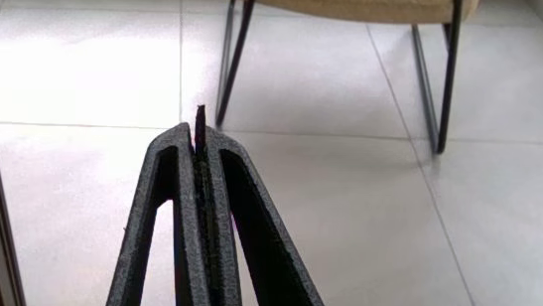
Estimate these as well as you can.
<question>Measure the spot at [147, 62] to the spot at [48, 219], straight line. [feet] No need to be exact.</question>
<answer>2 ft</answer>
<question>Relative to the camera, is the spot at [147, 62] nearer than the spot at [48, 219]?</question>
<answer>No</answer>
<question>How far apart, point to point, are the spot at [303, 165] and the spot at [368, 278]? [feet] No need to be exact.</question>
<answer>1 ft</answer>
